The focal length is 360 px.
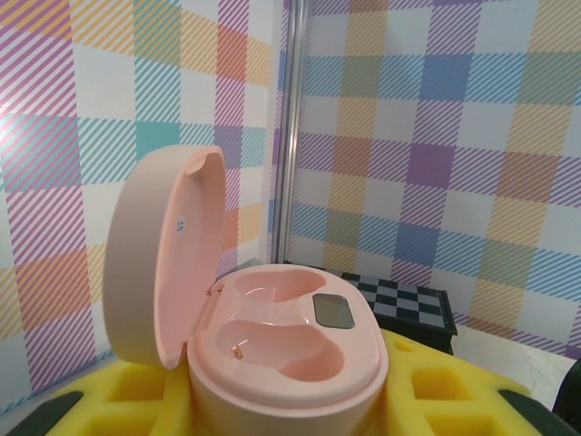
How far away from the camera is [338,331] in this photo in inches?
2.84

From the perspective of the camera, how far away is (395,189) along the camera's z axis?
799mm

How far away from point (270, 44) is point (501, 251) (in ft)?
2.131

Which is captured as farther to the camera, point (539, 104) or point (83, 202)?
point (539, 104)

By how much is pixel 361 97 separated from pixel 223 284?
2.585ft

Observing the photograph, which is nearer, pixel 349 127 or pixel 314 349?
pixel 314 349

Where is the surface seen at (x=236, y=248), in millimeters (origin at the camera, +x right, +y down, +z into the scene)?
(-111, 67, 814)

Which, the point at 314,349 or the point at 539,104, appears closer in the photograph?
the point at 314,349

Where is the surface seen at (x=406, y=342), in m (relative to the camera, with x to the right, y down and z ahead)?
(0.027, 0.028, 0.079)

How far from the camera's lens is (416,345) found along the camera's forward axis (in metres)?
0.078

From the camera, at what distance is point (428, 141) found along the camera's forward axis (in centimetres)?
74.6

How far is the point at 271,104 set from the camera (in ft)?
2.723

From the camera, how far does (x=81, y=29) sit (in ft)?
1.428

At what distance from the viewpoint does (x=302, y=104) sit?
34.33 inches

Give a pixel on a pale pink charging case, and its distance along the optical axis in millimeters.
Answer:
[281,336], 71 millimeters

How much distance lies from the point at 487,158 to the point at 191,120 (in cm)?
57.2

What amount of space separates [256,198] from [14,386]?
0.555 meters

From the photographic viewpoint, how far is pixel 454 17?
682 mm
